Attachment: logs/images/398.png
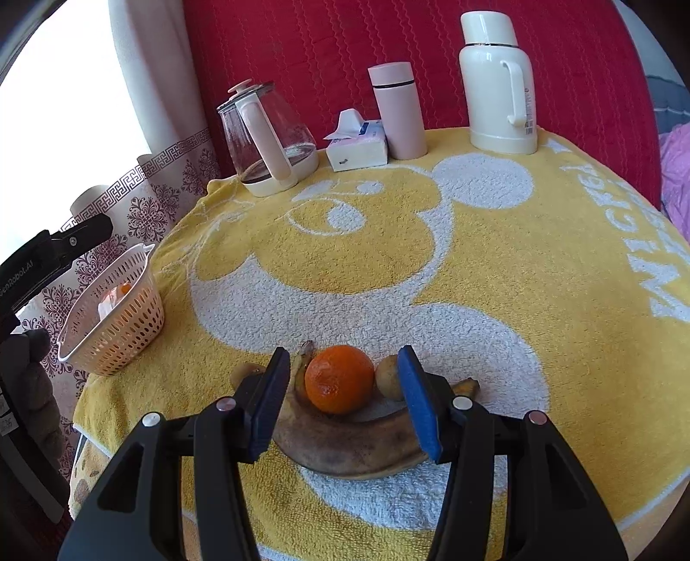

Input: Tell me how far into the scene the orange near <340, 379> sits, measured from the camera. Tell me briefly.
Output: 12.4 centimeters or so.
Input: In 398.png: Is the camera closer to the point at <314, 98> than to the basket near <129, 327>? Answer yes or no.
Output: No
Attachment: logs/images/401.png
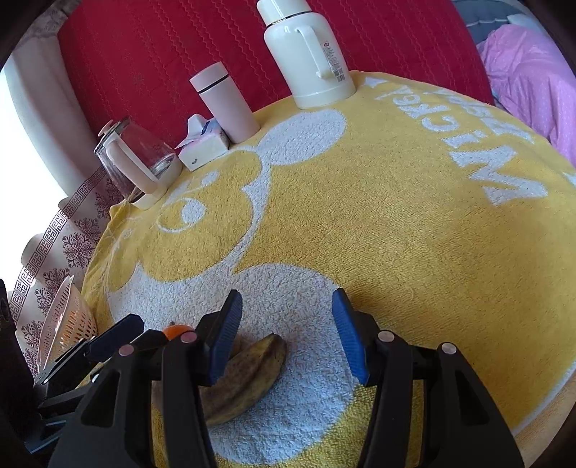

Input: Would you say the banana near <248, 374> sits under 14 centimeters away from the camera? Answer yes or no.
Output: Yes
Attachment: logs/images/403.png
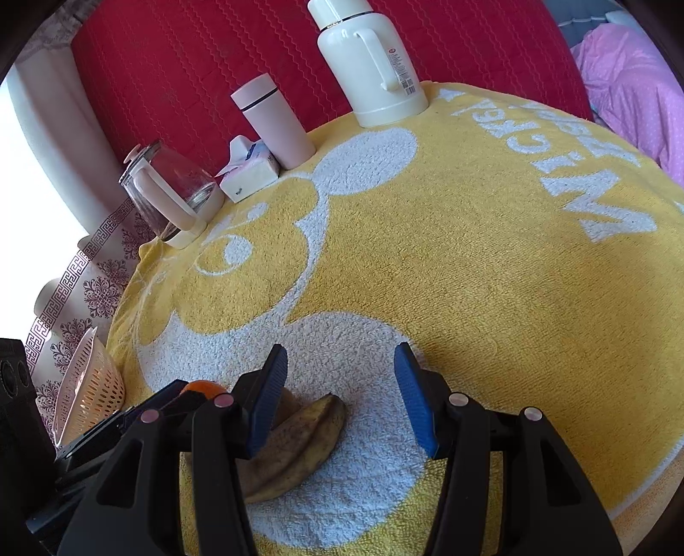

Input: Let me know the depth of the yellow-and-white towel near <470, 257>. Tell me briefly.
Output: About 14.4 centimeters from the camera.
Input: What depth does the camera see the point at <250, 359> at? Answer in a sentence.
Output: It's 17.6 centimeters away.
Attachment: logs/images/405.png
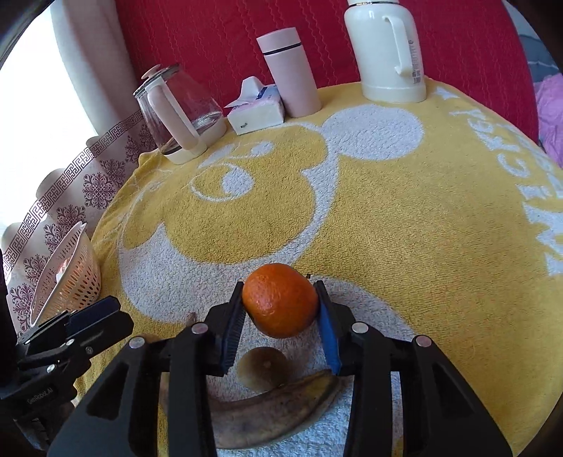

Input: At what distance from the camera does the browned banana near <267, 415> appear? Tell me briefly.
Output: 7.2 centimeters.
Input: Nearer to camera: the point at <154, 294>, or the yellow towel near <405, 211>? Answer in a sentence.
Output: That's the yellow towel near <405, 211>.
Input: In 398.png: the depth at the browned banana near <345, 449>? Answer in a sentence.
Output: It's about 10.4 centimeters away.
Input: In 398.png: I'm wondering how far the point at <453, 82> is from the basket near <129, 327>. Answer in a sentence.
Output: The distance is about 88.1 centimeters.
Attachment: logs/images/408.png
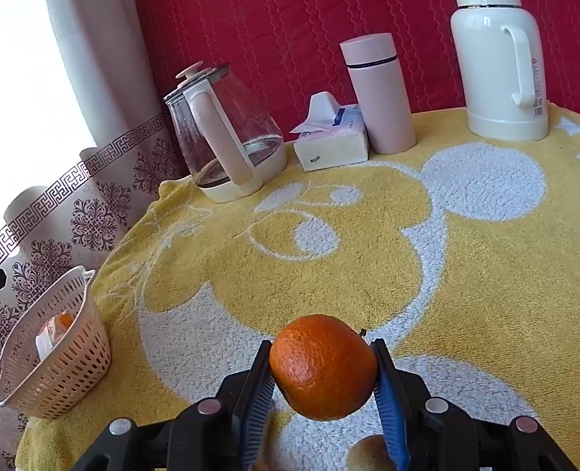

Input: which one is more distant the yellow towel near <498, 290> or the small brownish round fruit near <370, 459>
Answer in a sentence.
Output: That's the yellow towel.
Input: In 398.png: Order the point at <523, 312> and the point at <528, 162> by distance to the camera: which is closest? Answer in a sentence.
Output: It's the point at <523, 312>.
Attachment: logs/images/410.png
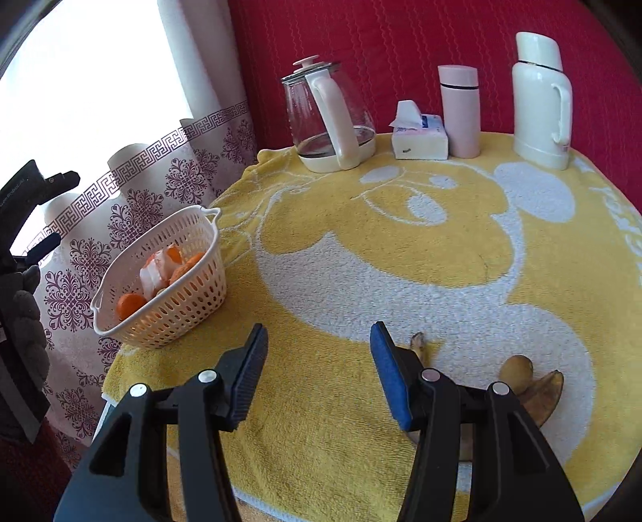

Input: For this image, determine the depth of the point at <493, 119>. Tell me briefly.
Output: Close to 51.5 centimeters.
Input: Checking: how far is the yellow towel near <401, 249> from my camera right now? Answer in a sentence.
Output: The camera is 23.0 centimeters from the yellow towel near <401, 249>.
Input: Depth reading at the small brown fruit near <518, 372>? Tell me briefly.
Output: Roughly 9.9 centimeters from the viewpoint.
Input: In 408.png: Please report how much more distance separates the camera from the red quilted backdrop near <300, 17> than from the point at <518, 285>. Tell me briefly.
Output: Around 50.1 centimeters deeper.
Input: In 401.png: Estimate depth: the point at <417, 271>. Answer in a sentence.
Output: The depth is 11.4 centimeters.
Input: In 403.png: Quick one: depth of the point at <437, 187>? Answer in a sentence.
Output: I'd say 19.6 centimeters.
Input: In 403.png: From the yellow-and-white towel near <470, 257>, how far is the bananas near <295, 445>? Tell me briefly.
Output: Estimated: 13.9 centimeters.
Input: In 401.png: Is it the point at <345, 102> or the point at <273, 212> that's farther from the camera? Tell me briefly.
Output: the point at <345, 102>
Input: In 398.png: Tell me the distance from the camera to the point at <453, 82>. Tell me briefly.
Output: Depth: 54.6 centimeters.
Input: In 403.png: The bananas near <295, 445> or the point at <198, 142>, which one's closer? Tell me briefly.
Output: The bananas near <295, 445>, it seems.
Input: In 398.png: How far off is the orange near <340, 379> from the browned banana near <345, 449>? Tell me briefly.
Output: ~3.5 centimeters
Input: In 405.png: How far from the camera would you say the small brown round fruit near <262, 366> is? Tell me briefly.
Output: Close to 9.1 centimeters.
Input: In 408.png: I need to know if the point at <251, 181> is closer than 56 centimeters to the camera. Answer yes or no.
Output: Yes
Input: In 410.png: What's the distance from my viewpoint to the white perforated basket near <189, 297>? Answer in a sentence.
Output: The white perforated basket near <189, 297> sits about 18.8 centimeters away.
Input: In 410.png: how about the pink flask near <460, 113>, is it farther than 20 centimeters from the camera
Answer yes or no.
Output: Yes
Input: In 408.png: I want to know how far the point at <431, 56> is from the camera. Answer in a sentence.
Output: It's about 59.5 centimeters away.
